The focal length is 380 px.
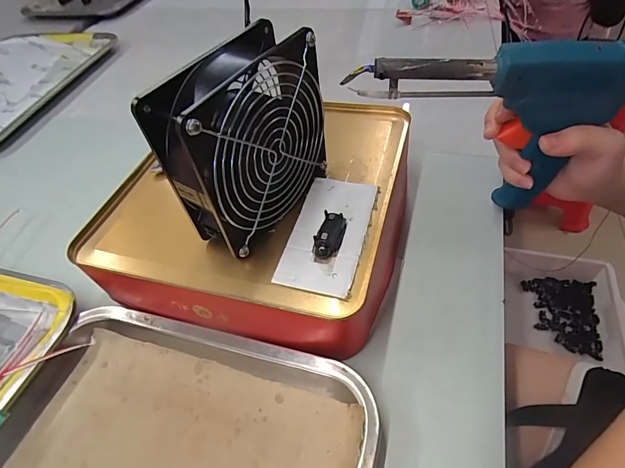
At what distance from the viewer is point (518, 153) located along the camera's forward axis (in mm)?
293

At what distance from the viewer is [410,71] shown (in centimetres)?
24.9

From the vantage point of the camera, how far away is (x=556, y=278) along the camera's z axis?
1.071 meters

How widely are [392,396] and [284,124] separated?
0.202m

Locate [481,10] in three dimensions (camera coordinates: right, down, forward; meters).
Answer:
(0.285, -0.375, 0.618)

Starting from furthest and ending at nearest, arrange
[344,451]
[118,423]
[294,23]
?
[294,23], [118,423], [344,451]

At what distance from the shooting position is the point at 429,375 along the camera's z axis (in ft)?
0.870

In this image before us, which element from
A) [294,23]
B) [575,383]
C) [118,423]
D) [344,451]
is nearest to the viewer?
[344,451]

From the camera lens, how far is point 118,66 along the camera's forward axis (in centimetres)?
67.9

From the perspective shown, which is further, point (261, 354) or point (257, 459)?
point (261, 354)

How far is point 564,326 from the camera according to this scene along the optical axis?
100.3 centimetres

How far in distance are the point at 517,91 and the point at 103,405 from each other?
36.4 centimetres

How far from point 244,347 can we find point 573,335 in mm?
1054

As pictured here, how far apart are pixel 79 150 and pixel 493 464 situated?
0.612 meters

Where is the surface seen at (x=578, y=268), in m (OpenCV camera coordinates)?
(0.760, 0.099, 1.037)

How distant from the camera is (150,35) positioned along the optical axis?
2.550 ft

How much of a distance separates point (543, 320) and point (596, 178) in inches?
35.89

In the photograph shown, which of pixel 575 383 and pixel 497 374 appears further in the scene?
pixel 575 383

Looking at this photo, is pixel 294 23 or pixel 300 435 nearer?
pixel 300 435

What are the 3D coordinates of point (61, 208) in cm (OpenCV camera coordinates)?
(-36.7, -3.7, 56.8)

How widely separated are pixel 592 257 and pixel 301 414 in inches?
42.75

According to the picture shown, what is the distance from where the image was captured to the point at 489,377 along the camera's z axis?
0.840 ft

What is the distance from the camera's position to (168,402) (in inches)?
10.84
